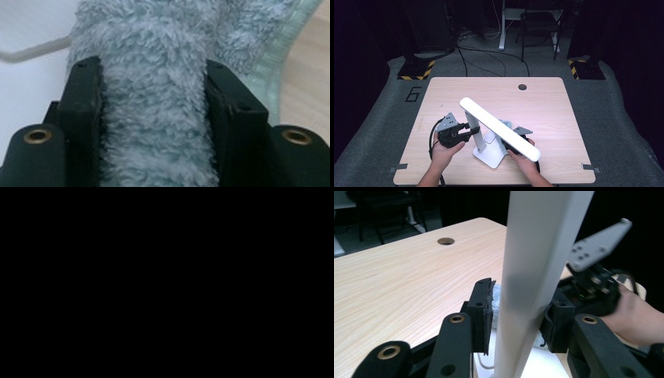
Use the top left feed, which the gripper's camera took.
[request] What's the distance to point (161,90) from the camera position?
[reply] Maybe 7.6 cm.
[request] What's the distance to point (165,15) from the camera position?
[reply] Maybe 8.5 cm.
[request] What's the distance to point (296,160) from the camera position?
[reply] Maybe 6.4 cm.
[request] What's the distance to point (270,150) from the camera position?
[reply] Maybe 6.8 cm.
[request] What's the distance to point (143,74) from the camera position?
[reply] Maybe 7.8 cm.
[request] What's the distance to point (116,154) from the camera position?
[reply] Maybe 7.0 cm.
